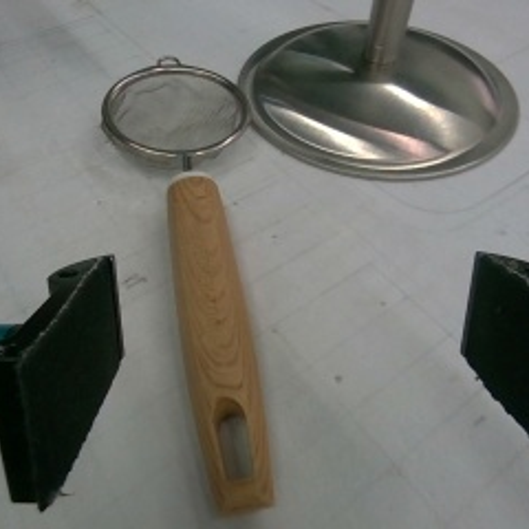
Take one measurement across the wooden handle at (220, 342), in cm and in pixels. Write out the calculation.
Actual span ≈ 2.1 cm
Endpoints: (185, 348), (250, 338)
Span in the image = sqrt((250 - 185)^2 + (348 - 338)^2) = 66 px
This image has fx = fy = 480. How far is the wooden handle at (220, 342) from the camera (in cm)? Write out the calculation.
Distance from the camera = focal length * actual span / span in the image = 480 * 2.1 / 66 = 15.3 cm
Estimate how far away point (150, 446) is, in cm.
14.7
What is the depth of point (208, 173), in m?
0.224
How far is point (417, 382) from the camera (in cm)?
15.8
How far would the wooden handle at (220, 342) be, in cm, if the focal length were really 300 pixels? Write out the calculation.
Distance from the camera = focal length * actual span / span in the image = 300 * 2.1 / 66 = 9.5 cm
